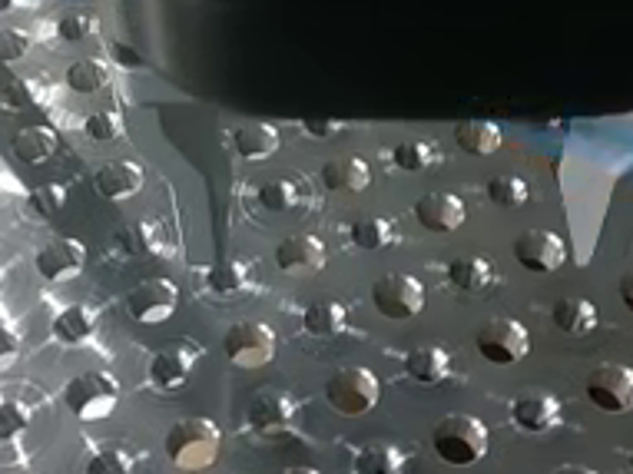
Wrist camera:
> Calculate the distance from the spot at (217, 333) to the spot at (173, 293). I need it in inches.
Roughly 0.5 inches.
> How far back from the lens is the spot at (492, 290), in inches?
Somewhere near 7.2 inches.
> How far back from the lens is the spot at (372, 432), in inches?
Somewhere near 6.7 inches.
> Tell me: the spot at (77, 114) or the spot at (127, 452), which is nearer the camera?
Closer: the spot at (127, 452)
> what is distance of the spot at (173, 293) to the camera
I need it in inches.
It's roughly 7.3 inches from the lens.
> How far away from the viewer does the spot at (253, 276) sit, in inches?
About 7.4 inches.
